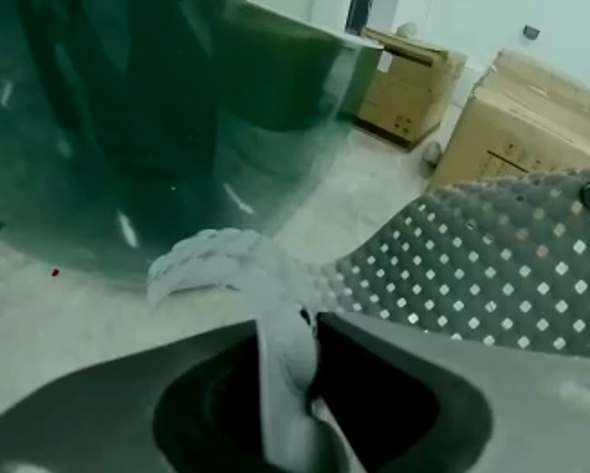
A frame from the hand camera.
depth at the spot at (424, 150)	1257 mm
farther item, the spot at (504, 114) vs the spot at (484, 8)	The spot at (484, 8)
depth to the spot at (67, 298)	541 mm
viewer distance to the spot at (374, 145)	1280 mm
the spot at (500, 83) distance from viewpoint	810 mm
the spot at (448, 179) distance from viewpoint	890 mm
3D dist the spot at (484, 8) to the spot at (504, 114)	2592 mm
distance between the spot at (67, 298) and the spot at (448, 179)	1190 mm
